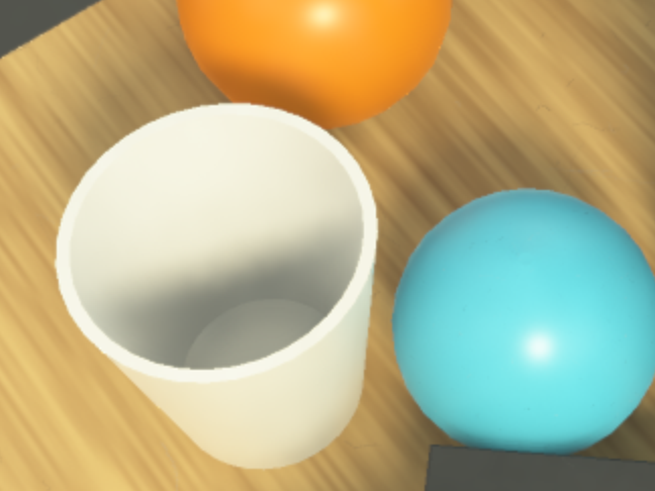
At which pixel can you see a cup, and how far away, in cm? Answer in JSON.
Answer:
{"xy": [229, 277], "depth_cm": 43.5}

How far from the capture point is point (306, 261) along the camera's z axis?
16.74 inches

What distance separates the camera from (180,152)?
0.39m

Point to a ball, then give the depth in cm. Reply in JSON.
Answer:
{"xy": [528, 324], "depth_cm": 36.5}

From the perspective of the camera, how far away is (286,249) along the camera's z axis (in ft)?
1.39

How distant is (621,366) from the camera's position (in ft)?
1.22
